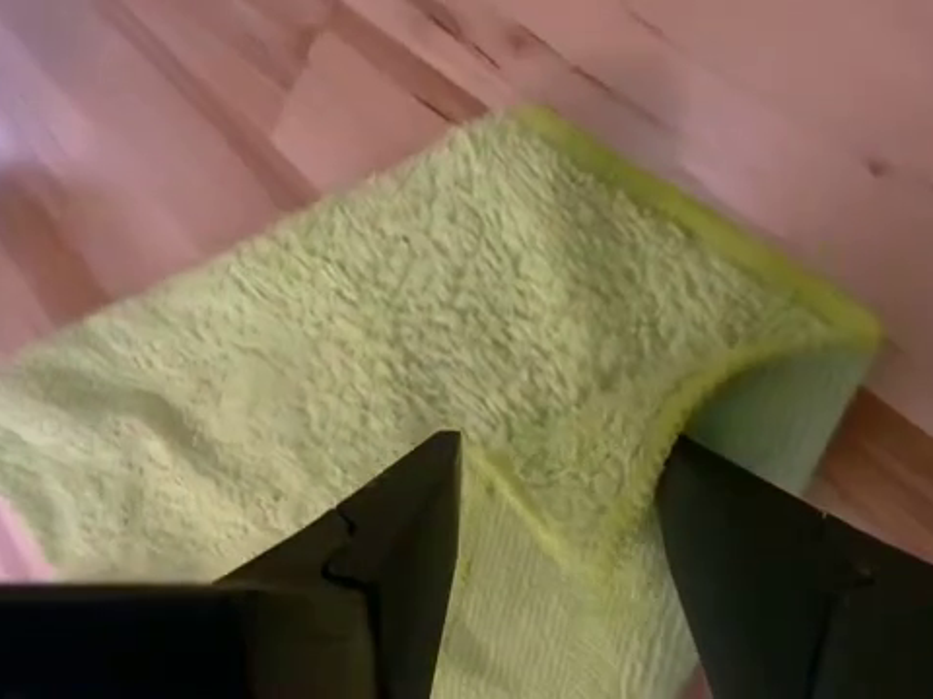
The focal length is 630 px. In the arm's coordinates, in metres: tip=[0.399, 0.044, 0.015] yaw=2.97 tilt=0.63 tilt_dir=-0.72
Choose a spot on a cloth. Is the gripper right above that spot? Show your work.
Cloth: at (547, 517)
Where the gripper would land: (620, 444)
Offset right in the picture ≈ -0.012 m
Offset up in the picture ≈ -0.014 m
Picture right, in the arm's axes = (cos(yaw), sin(yaw)) = (cos(2.97), sin(2.97)) = (-0.985, 0.171)
Picture up, in the arm's axes = (-sin(yaw), cos(yaw)) = (-0.171, -0.985)
Move = offset right · picture right + offset up · picture up = -0.012 · (-0.985, 0.171) + (-0.014) · (-0.171, -0.985) = (0.014, 0.012) m
Goal = tip + move = (0.399, 0.044) + (0.014, 0.012) = (0.413, 0.056) m
Distance to move = √(0.014² + 0.012²) = 0.018 m
Lined up (within 0.02 m)? 0.018 < 0.02, so yes
